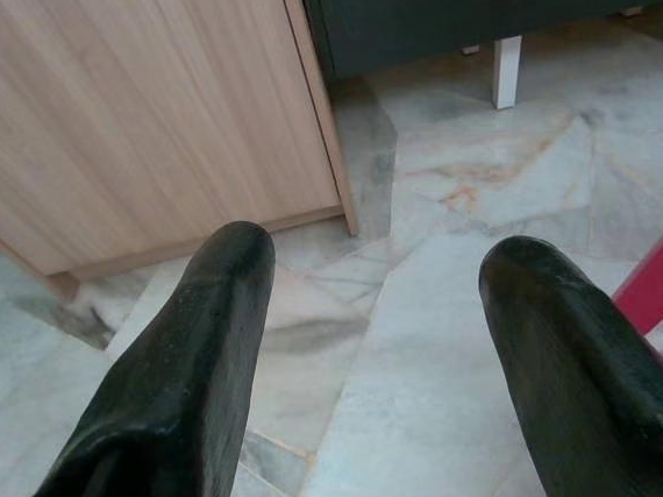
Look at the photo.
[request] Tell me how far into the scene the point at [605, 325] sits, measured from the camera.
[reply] The depth is 6.6 centimeters.
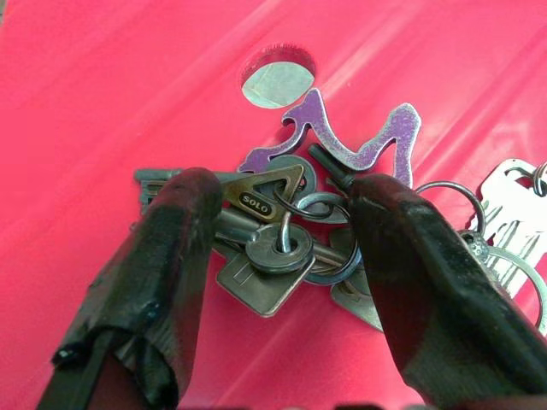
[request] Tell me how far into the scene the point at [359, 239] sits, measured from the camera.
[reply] The depth is 9.0 centimeters.
